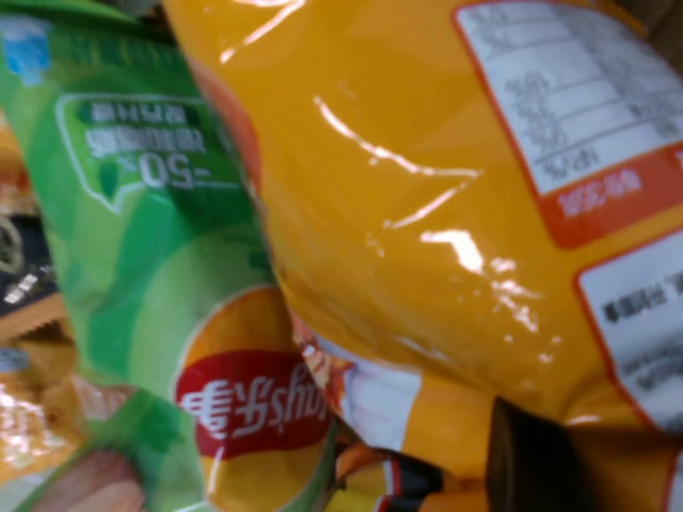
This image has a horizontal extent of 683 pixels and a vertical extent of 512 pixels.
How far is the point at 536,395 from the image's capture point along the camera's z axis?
0.11 m

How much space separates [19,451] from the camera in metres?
0.25

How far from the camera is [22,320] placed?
0.25 m

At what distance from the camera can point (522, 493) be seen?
8.3cm

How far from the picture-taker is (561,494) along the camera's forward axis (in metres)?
0.08

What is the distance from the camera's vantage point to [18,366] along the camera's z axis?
252mm

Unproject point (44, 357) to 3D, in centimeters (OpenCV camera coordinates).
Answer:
(-11.4, 3.4, 25.2)

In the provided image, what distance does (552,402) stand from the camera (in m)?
0.11

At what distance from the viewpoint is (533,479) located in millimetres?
86

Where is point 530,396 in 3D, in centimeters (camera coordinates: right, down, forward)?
(3.3, 2.1, 11.1)

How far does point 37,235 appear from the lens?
0.824 feet

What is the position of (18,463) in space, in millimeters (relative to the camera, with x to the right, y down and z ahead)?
(-122, 74, 248)
